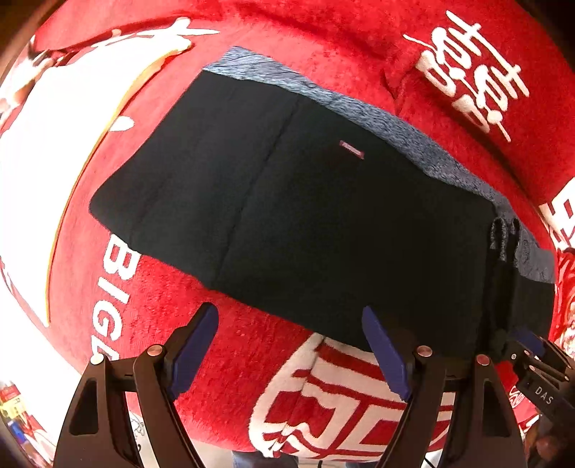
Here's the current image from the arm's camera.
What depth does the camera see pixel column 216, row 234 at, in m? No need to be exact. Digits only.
0.13
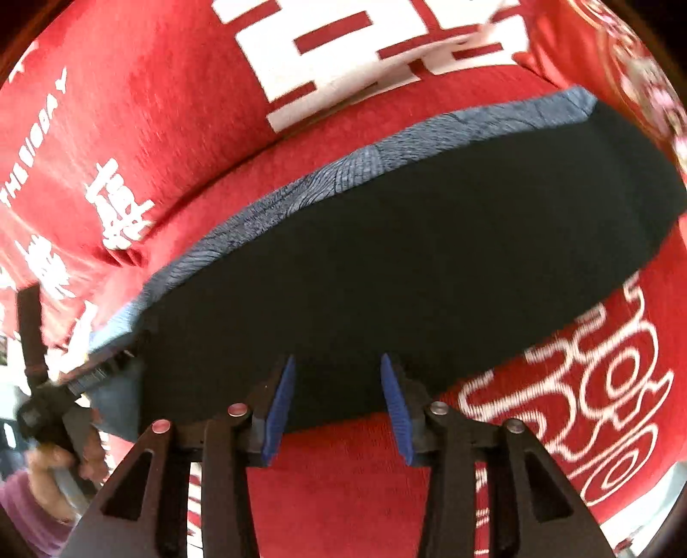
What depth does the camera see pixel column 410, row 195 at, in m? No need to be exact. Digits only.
0.15
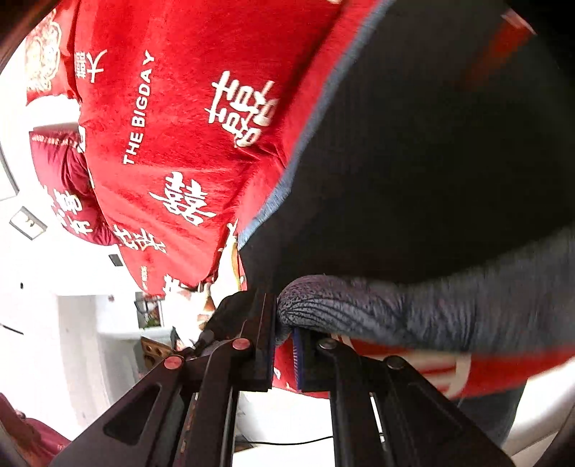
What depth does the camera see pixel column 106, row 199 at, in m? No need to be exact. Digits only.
0.59
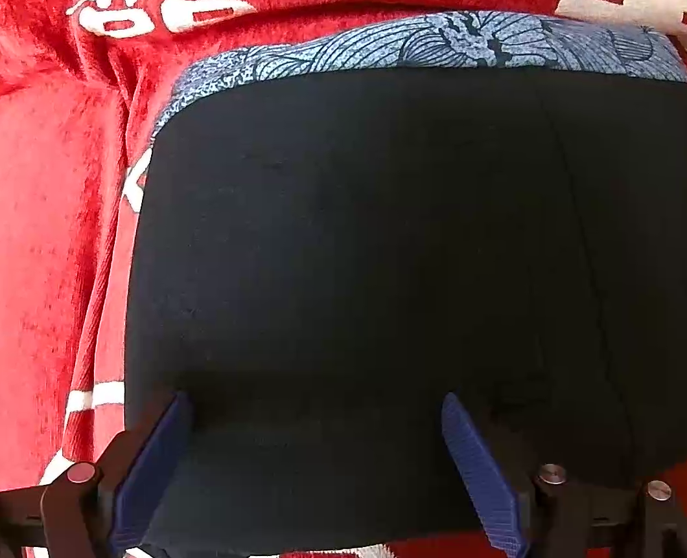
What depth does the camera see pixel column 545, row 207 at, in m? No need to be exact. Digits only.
0.11
